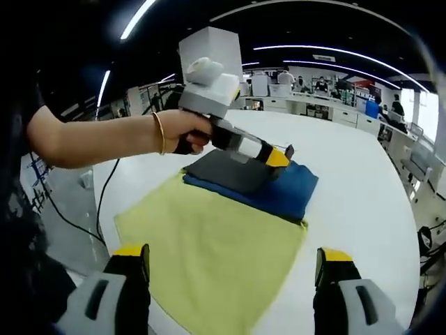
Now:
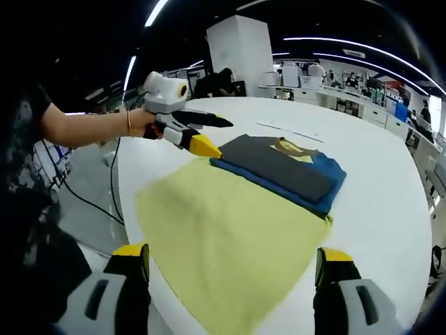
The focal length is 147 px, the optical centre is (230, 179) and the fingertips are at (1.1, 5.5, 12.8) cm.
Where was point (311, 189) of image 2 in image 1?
[284, 197]
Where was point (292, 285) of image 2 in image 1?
[275, 293]
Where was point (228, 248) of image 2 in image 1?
[210, 261]
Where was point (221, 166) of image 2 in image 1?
[194, 183]
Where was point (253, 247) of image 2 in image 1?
[233, 259]
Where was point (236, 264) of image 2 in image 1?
[219, 277]
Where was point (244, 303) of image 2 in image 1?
[232, 312]
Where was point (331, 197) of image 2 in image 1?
[304, 202]
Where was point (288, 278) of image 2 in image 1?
[271, 286]
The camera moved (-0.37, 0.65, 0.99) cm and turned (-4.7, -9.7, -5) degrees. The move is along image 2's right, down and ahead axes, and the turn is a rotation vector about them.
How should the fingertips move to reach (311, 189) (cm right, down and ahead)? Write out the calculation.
Same point in image 1: (284, 197)
Lens distortion: too large to triangulate
Depth ≈ 24.9 cm
Right of the camera ≈ 15.5 cm
Down from the camera ≈ 1.9 cm
Offset = (right, down, depth) − fingertips = (15.5, 1.9, 24.9) − (1.1, 5.5, 12.8) = (14.4, -3.6, 12.1) cm
Between the fingers? no
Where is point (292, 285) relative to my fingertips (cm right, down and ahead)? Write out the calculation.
Same point in image 1: (275, 293)
Lens distortion: too large to triangulate
Depth ≈ 13.7 cm
Right of the camera ≈ 7.7 cm
Down from the camera ≈ 13.1 cm
Offset = (right, down, depth) − fingertips = (7.7, 13.1, 13.7) − (1.1, 5.5, 12.8) = (6.6, 7.6, 0.9) cm
Between the fingers? no
